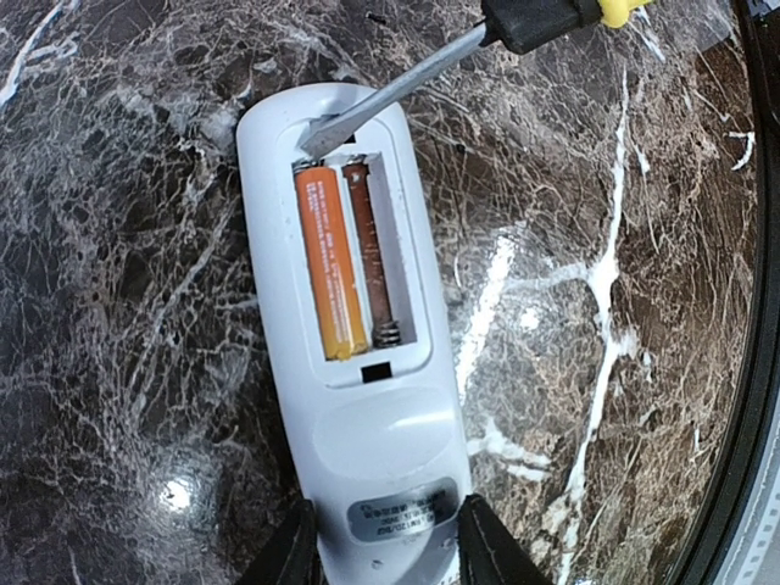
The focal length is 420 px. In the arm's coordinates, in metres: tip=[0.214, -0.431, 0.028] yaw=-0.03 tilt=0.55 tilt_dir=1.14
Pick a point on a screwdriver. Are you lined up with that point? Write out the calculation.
Screwdriver: pixel (524, 24)
Going straight down, the gripper lands at: (389, 515)
Gap right in the image ≈ 0.013 m
Gap up in the image ≈ 0.095 m
Image right, in the arm's axes = (cos(yaw), sin(yaw)) = (cos(-0.03), sin(-0.03)) = (1.000, -0.030)
Image up, in the arm's axes = (-sin(yaw), cos(yaw)) = (0.030, 1.000)
Move = gap right · image right + gap up · image up = 0.013 · (1.000, -0.030) + 0.095 · (0.030, 1.000) = (0.016, 0.095) m
Target = tip + move = (0.214, -0.431) + (0.016, 0.095) = (0.230, -0.336) m
Length of the move = √(0.016² + 0.095²) = 0.096 m
Lined up (within 0.02 m)? 0.096 ≥ 0.02, so no
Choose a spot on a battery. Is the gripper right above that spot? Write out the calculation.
Battery: pixel (332, 271)
Going straight down, the gripper lands at: (389, 515)
Gap right in the image ≈ -0.013 m
Gap up in the image ≈ 0.059 m
Image right, in the arm's axes = (cos(yaw), sin(yaw)) = (cos(-0.03), sin(-0.03)) = (1.000, -0.030)
Image up, in the arm's axes = (-sin(yaw), cos(yaw)) = (0.030, 1.000)
Move = gap right · image right + gap up · image up = -0.013 · (1.000, -0.030) + 0.059 · (0.030, 1.000) = (-0.011, 0.059) m
Target = tip + move = (0.214, -0.431) + (-0.011, 0.059) = (0.203, -0.372) m
Length of the move = √((-0.011)² + 0.059²) = 0.060 m
Lined up (within 0.02 m)? 0.060 ≥ 0.02, so no
